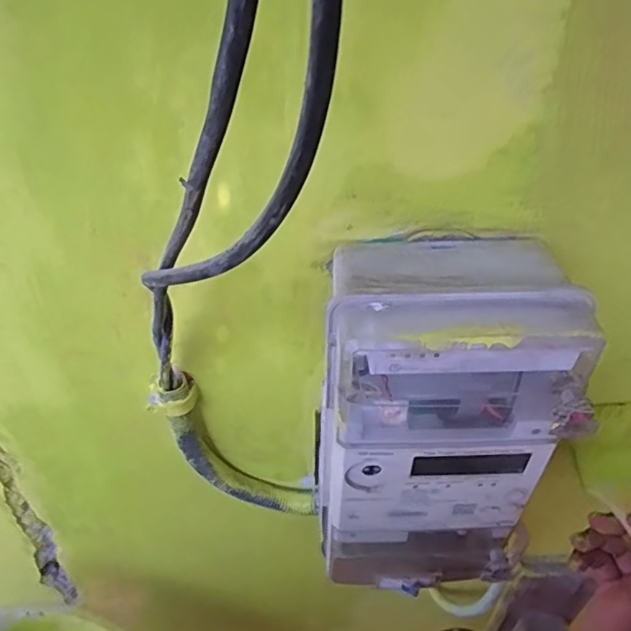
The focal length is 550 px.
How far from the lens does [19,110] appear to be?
0.898ft

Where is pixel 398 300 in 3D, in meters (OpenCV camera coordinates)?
(0.041, -0.007, 0.272)

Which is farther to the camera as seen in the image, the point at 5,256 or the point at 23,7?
the point at 5,256

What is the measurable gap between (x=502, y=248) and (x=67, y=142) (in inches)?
9.57

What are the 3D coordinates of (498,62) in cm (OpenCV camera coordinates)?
(8.6, -11.9, 25.7)

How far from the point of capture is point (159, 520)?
556 mm

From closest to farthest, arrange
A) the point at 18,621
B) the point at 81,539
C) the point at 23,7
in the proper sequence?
1. the point at 23,7
2. the point at 18,621
3. the point at 81,539

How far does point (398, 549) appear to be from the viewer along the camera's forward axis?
39.2 cm

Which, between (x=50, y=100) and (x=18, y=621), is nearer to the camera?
(x=50, y=100)

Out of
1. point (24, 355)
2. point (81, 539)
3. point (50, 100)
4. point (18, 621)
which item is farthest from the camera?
point (81, 539)

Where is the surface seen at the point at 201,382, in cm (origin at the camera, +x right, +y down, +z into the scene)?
(-8.5, 5.0, 40.8)

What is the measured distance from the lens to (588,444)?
1.441 ft

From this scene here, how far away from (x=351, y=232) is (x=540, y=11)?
140mm

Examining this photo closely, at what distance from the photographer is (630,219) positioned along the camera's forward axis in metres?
0.317

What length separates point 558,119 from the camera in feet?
0.910

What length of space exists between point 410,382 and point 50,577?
0.565m

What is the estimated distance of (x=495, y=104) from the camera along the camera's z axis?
27.0 centimetres

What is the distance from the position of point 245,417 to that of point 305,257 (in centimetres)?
16.5

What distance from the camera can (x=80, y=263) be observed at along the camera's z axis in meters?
0.329

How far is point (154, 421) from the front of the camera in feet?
1.475

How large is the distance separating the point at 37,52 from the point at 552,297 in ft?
0.902

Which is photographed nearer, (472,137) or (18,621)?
(472,137)

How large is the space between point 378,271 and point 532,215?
98mm
